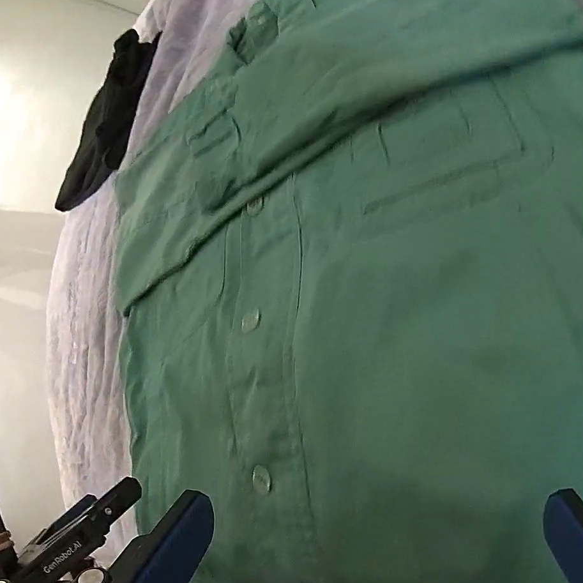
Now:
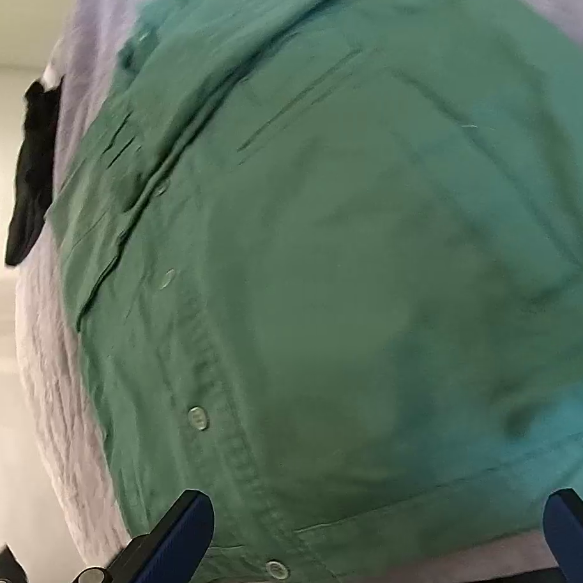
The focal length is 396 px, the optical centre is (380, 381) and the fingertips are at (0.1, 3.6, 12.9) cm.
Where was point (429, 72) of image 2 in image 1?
out of view
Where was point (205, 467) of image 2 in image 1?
[258, 524]
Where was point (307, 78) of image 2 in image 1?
[457, 160]
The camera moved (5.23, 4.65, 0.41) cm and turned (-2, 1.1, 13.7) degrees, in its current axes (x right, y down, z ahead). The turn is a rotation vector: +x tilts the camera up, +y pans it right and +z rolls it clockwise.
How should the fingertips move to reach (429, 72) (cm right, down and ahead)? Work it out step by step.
In image 1: out of view, so can't triangulate
Depth by eye ≈ 14.0 cm
Right of the camera ≈ 2.3 cm
Down from the camera ≈ -14.3 cm
From the fingertips = (right, down, depth) - fingertips = (2.3, -14.3, 14.0) - (0.1, 3.6, 12.9) = (2.2, -17.9, 1.1) cm
Between the fingers? no
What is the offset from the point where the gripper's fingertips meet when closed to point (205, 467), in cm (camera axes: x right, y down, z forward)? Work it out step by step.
In image 1: (258, 524)
Lens distortion: too large to triangulate
Depth by eye ≈ 23.6 cm
Right of the camera ≈ -11.4 cm
Down from the camera ≈ 5.5 cm
From the fingertips = (right, down, depth) - fingertips = (-11.4, 5.5, 23.6) - (0.1, 3.6, 12.9) = (-11.5, 1.9, 10.7) cm
Between the fingers? no
